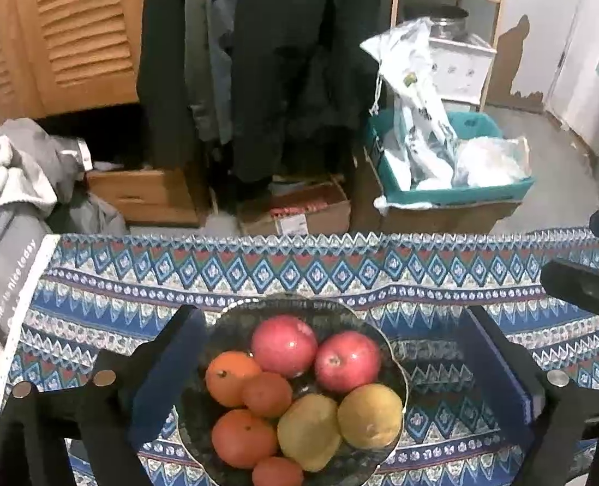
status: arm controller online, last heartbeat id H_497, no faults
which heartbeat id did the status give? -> The last heartbeat id was H_497.
Range to the spot at pixel (247, 121)? -> 54.8 centimetres
What is the distance between the camera and the table near (442, 272)? -> 43.6 centimetres
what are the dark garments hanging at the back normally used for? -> Wearing as clothing
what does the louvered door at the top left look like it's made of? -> It looks like it's made of wood.
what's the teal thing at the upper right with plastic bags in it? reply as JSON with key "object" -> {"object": "basket"}
Depth-wise, which is further back, the dark bowl near (390, 357) or the spot at pixel (151, 284)? -> the spot at pixel (151, 284)
